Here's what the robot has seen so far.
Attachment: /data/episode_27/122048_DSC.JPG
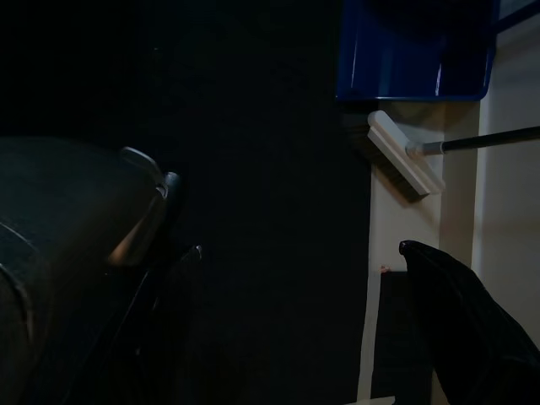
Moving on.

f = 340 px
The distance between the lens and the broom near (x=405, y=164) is 567 millimetres.
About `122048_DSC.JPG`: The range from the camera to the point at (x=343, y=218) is 625 millimetres.
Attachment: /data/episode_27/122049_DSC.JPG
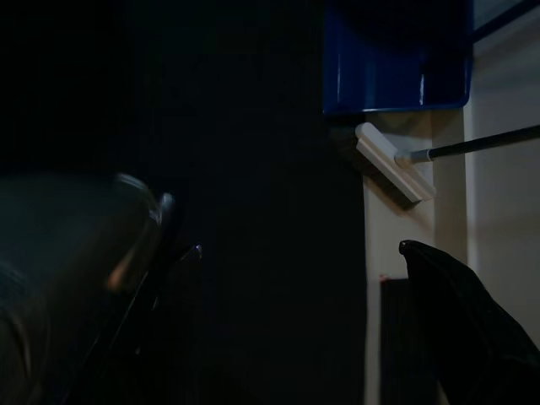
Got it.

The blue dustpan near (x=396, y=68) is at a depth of 644 millimetres.
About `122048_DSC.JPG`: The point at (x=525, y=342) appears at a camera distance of 67 millimetres.
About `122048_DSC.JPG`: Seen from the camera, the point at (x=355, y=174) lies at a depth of 621 millimetres.
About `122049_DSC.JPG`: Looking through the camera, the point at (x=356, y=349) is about 649 millimetres away.
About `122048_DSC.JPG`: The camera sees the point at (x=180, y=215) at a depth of 567 millimetres.
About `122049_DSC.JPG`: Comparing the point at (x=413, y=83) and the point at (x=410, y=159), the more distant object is the point at (x=413, y=83).
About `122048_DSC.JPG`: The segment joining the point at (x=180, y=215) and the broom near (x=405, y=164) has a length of 381 millimetres.
